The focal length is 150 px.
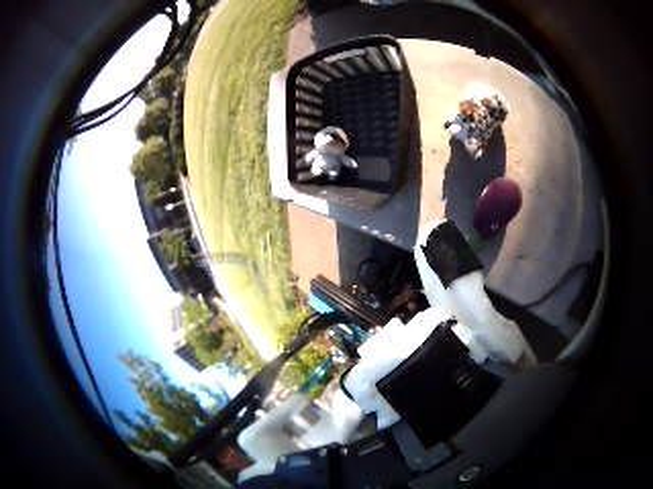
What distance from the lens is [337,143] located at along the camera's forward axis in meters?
0.357

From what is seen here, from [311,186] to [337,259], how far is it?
109.1 centimetres

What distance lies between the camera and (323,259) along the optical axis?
5.254 ft

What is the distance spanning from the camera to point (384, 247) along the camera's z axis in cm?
68.1

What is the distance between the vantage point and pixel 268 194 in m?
1.755

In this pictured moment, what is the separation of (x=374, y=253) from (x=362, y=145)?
0.505m

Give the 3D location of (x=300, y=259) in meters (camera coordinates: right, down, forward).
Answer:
(-0.303, 0.243, 1.902)

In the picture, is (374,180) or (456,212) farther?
(374,180)

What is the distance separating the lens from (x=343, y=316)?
43.5 centimetres

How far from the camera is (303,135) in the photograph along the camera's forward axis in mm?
385

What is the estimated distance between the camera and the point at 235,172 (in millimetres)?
2211

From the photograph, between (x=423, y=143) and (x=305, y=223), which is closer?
(x=423, y=143)

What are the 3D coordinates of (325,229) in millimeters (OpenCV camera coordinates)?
(0, -99, 1394)

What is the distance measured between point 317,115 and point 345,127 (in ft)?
0.327

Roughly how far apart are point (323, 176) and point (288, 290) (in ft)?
7.728

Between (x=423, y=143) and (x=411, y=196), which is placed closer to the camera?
(x=423, y=143)

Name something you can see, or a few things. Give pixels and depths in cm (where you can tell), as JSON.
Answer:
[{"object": "white plush toy", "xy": [329, 151], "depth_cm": 37.8}, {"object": "black basket", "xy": [352, 76]}]

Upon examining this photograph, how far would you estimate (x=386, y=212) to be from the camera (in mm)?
423
